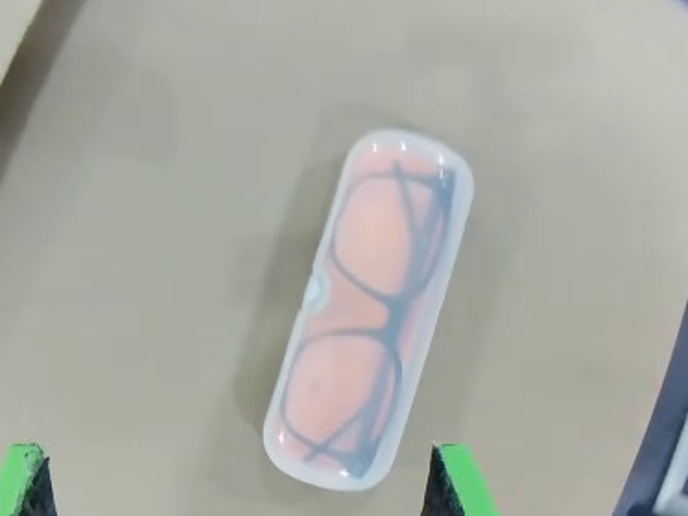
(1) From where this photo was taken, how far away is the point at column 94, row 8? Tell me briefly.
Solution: 28.4 cm from the camera.
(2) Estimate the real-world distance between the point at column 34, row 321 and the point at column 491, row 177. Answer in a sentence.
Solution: I'd say 22.8 cm.
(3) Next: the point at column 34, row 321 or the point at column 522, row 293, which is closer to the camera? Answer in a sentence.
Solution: The point at column 34, row 321 is nearer.
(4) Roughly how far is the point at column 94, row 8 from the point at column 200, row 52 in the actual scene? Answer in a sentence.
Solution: I get 5.6 cm.
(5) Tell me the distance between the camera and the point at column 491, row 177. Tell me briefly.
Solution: 32.7 cm or so.
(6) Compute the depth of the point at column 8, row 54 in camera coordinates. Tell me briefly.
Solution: Roughly 24.6 cm.
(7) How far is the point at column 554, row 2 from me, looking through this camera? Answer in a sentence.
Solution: The depth is 34.2 cm.
